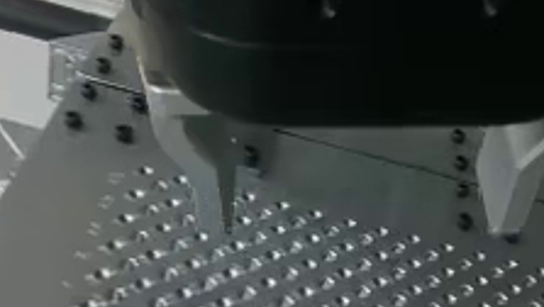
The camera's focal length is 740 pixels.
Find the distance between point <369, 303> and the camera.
About 382 millimetres
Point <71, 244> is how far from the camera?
About 370 millimetres
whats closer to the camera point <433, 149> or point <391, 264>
Point <391, 264>
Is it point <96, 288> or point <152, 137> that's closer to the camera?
Point <96, 288>
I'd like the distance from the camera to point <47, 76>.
About 512 millimetres
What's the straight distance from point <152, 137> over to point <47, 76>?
About 112 millimetres
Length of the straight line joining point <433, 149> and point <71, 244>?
About 251 millimetres
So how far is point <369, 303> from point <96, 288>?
About 138 millimetres
